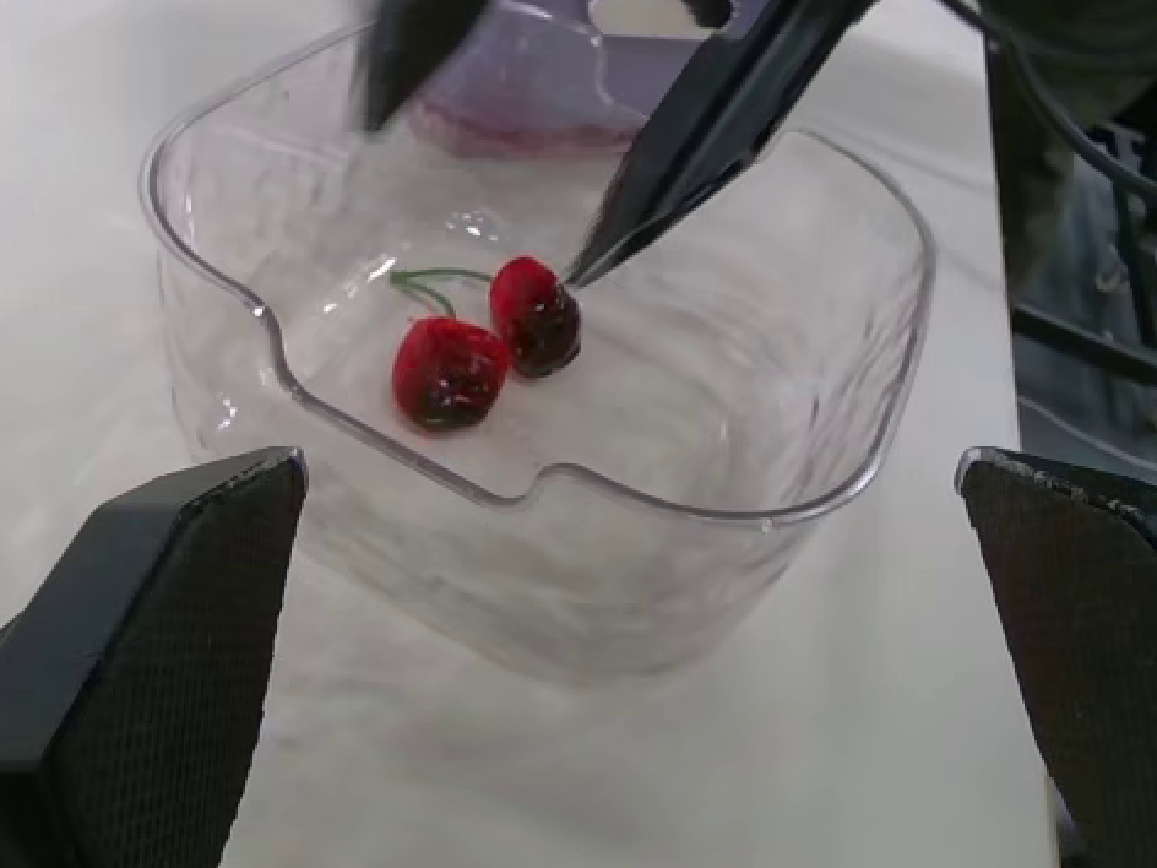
What's the depth of the stem @ (405,283) in this frame? Measure in inches. No need to be exact. 12
Would a 2 in slot accommodate the red cherry @ (535,315) widthwise? yep
